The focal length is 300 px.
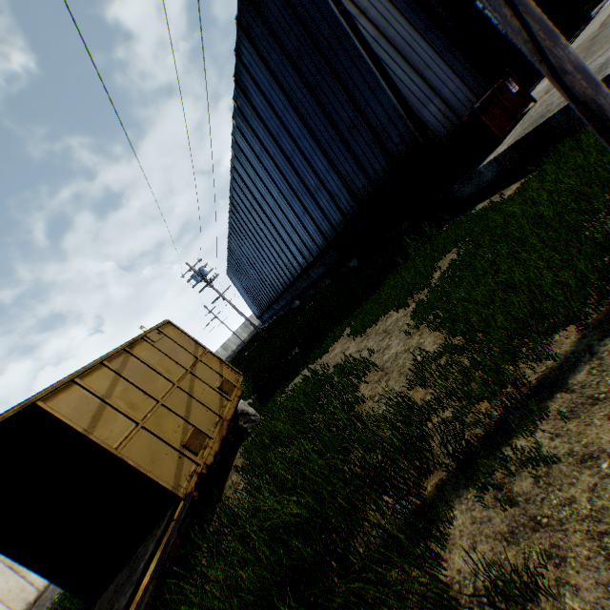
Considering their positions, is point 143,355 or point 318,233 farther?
point 318,233

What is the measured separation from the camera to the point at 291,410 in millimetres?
6785

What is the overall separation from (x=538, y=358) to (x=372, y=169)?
10286 mm

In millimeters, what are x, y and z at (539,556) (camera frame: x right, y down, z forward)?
(1423, 1521, 1847)

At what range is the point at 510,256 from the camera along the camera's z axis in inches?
181

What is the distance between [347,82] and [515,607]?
12.5 m

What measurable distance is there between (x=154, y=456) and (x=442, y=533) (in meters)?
5.48

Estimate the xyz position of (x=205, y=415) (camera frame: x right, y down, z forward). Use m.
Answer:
(-2.54, 2.81, 7.77)

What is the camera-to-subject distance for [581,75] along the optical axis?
2416 millimetres

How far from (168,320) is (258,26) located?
12.1 metres

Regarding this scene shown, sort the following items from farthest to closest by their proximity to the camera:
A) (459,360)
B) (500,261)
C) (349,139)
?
(349,139) → (500,261) → (459,360)

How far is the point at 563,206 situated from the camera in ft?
14.5

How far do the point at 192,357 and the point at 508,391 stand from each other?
8512 millimetres

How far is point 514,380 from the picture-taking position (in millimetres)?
2855

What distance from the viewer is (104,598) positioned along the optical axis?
16.9 ft

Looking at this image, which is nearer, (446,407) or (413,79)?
(446,407)

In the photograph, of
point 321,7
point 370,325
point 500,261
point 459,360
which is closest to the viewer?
point 459,360

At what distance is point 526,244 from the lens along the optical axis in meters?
4.11

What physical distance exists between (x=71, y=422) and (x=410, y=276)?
7.53 metres

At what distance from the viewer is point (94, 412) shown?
19.0 ft

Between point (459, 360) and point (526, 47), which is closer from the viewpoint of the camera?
point (526, 47)

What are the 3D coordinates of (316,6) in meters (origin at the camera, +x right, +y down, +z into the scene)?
(0.37, -9.35, 9.54)

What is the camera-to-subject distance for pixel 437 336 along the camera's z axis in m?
4.74
